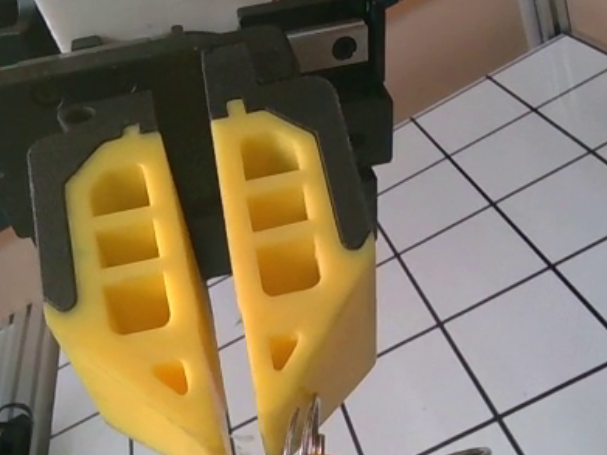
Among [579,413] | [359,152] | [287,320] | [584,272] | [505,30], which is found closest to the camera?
[287,320]

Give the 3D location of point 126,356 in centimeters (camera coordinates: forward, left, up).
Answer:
(9.9, 2.9, -2.1)

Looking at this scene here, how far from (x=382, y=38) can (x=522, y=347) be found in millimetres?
359

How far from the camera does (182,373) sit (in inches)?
3.97

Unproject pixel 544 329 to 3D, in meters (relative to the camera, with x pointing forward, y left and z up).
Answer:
(0.460, -0.180, -0.077)

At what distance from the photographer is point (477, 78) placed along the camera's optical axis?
0.810 meters

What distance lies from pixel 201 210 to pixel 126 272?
0.175 feet

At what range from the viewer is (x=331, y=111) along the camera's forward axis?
12.4cm

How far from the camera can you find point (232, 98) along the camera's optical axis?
12.6 centimetres

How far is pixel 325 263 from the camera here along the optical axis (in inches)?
4.23

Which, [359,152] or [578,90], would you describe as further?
[578,90]

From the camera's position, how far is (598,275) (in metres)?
0.475

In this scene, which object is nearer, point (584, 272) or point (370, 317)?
point (370, 317)

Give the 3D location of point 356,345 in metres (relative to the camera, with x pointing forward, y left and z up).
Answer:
(0.113, -0.010, -0.022)

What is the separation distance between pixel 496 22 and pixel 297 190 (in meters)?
0.742

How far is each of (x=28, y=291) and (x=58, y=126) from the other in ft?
2.485

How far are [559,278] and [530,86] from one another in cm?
28.4

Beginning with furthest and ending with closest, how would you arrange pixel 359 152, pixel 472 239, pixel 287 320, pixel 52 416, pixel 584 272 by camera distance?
1. pixel 52 416
2. pixel 472 239
3. pixel 584 272
4. pixel 359 152
5. pixel 287 320

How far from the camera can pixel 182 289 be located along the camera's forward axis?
10.5 centimetres

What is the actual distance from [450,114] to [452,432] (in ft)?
1.319

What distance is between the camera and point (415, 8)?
74.3 cm

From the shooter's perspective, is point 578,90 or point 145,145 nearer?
point 145,145

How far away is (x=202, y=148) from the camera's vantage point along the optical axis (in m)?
0.148
